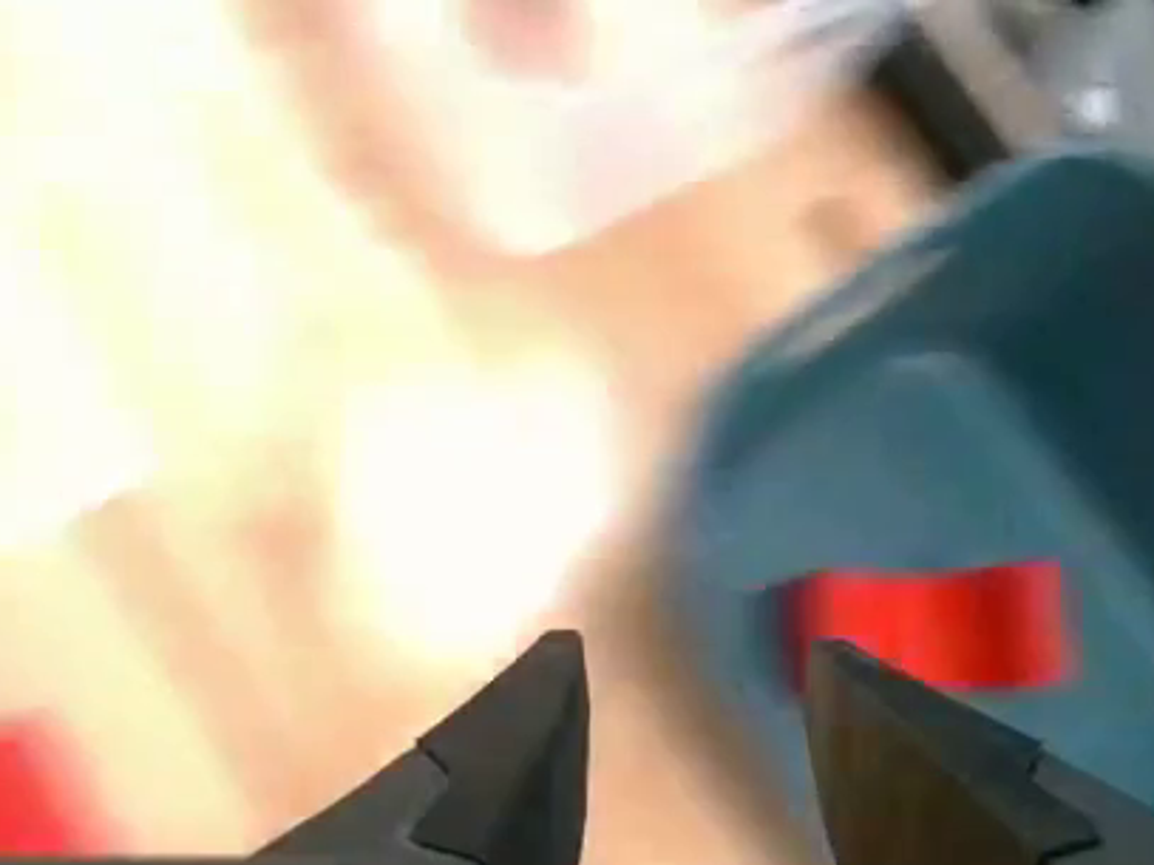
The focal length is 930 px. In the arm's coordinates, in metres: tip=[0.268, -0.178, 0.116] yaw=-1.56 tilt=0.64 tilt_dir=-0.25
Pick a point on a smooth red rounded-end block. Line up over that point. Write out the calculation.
Smooth red rounded-end block: at (968, 628)
Spot straight below the gripper: (574, 723)
Gap right in the image ≈ 0.089 m
Gap up in the image ≈ 0.022 m
Image right, in the arm's axes = (cos(yaw), sin(yaw)) = (cos(-1.56), sin(-1.56)) = (0.011, -1.000)
Image up, in the arm's axes = (-sin(yaw), cos(yaw)) = (1.000, 0.011)
Move = gap right · image right + gap up · image up = 0.089 · (0.011, -1.000) + 0.022 · (1.000, 0.011) = (0.023, -0.089) m
Goal = tip + move = (0.268, -0.178) + (0.023, -0.089) = (0.291, -0.267) m
Distance to move = √(0.023² + (-0.089)²) = 0.092 m
Lined up before moving (within 0.02 m)? 0.092 ≥ 0.02, so no
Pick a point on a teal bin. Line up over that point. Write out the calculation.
Teal bin: at (1044, 395)
Spot straight below the gripper: (574, 723)
Gap right in the image ≈ 0.127 m
Gap up in the image ≈ 0.090 m
Image right, in the arm's axes = (cos(yaw), sin(yaw)) = (cos(-1.56), sin(-1.56)) = (0.011, -1.000)
Image up, in the arm's axes = (-sin(yaw), cos(yaw)) = (1.000, 0.011)
Move = gap right · image right + gap up · image up = 0.127 · (0.011, -1.000) + 0.090 · (1.000, 0.011) = (0.091, -0.126) m
Goal = tip + move = (0.268, -0.178) + (0.091, -0.126) = (0.359, -0.304) m
Distance to move = √(0.091² + (-0.126)²) = 0.155 m
Lined up before moving (within 0.02 m)? 0.155 ≥ 0.02, so no
